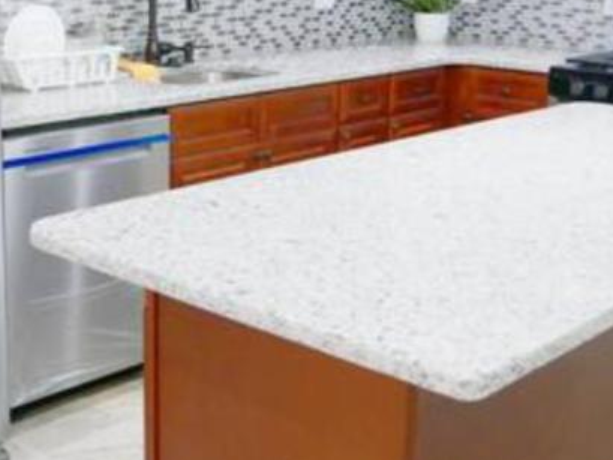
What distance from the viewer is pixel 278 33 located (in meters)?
4.43

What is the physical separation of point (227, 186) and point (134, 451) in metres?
1.16

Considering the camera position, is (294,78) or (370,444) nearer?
(370,444)

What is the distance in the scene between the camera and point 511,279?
5.35ft

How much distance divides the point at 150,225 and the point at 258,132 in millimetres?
1772

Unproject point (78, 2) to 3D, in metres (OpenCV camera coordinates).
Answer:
(-0.79, -0.79, 3.62)

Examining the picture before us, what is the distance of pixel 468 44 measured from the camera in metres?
4.93

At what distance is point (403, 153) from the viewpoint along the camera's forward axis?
96.6 inches

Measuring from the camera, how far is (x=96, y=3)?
145 inches

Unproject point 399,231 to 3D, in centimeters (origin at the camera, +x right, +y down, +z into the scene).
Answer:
(16, 0, 186)

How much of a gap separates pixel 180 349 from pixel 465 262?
0.53 m

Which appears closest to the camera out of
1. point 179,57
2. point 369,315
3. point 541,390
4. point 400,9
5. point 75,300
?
point 369,315

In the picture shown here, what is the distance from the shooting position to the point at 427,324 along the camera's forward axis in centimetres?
144

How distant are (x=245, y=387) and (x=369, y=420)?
0.26 metres

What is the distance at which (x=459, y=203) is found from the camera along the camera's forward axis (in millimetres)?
2059

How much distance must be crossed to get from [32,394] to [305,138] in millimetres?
1308

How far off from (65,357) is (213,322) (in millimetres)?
1447

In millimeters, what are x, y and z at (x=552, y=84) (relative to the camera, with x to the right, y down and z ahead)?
(932, -556, 4109)

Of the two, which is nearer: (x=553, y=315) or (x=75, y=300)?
(x=553, y=315)

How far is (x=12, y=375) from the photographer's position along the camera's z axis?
3021 millimetres

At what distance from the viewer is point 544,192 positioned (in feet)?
7.01

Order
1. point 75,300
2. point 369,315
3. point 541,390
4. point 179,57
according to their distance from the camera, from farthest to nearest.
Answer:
point 179,57, point 75,300, point 541,390, point 369,315

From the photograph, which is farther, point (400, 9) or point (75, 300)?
point (400, 9)
